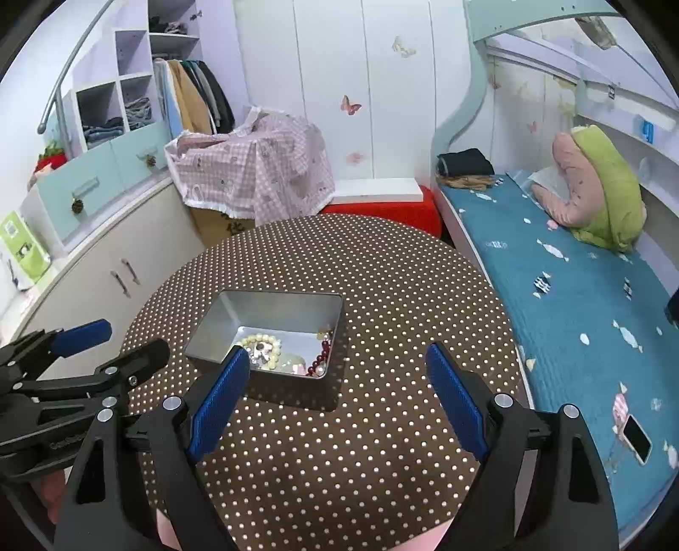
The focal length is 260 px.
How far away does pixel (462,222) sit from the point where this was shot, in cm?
Approx. 107.4 centimetres
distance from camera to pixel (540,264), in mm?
Approx. 759 millimetres
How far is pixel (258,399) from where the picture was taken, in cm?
Approx. 24.4 centimetres
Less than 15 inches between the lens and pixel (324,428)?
Yes
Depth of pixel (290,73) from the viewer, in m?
Approx. 1.215 metres
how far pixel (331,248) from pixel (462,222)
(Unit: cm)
Approx. 88.7 centimetres
